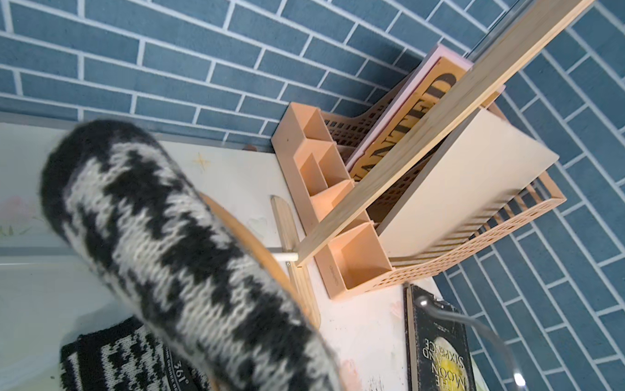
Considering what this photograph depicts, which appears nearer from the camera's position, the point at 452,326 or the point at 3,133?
the point at 3,133

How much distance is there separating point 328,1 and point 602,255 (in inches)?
22.77

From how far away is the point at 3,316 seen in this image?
29.2cm

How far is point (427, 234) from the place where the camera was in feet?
1.838

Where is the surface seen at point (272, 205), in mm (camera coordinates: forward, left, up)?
(549, 71, -20)

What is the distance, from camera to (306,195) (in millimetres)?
547

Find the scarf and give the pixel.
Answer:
[189,270]

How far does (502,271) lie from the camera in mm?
623

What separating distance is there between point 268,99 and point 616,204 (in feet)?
1.952

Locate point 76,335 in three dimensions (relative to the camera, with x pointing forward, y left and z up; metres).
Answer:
(0.310, 0.241, -0.135)

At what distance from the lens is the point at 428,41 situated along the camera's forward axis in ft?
1.915

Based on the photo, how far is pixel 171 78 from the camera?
46.9cm

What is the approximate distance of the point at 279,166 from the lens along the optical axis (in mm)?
614

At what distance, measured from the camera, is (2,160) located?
1.210 feet

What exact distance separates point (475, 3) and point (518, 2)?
97 mm

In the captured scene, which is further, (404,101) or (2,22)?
(404,101)

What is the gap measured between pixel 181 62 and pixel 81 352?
357 mm
